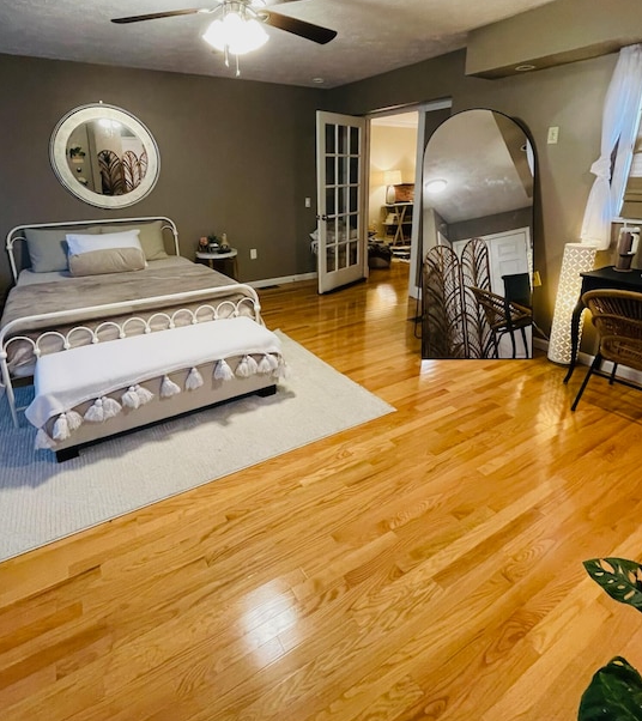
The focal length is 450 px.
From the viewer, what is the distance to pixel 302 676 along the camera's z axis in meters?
1.32

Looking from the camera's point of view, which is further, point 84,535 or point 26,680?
point 84,535

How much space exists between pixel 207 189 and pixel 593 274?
158 inches

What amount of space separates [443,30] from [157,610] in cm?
401

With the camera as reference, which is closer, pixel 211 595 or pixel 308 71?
pixel 211 595

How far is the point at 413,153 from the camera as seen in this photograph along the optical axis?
8.62m

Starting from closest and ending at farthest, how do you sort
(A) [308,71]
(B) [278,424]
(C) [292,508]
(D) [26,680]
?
1. (D) [26,680]
2. (C) [292,508]
3. (B) [278,424]
4. (A) [308,71]

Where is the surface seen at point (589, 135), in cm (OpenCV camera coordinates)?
(181, -152, 317)

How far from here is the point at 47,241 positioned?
400 centimetres

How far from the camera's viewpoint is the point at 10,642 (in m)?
1.38

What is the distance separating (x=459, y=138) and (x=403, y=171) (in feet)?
17.3

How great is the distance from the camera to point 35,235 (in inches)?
158

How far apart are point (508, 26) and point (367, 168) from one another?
267cm

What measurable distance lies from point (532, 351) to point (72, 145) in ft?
14.9

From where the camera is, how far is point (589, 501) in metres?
2.06

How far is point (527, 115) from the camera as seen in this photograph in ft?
11.4

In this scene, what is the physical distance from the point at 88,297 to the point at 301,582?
8.20 feet

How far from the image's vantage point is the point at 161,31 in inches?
129

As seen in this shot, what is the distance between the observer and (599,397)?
9.87 ft

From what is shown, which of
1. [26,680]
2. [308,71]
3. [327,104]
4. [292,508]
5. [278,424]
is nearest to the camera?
[26,680]

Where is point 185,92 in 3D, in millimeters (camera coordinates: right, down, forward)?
(-1427, -2788, 4731)

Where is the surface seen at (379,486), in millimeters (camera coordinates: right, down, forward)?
(276, 610, 2138)

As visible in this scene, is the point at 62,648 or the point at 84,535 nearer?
the point at 62,648
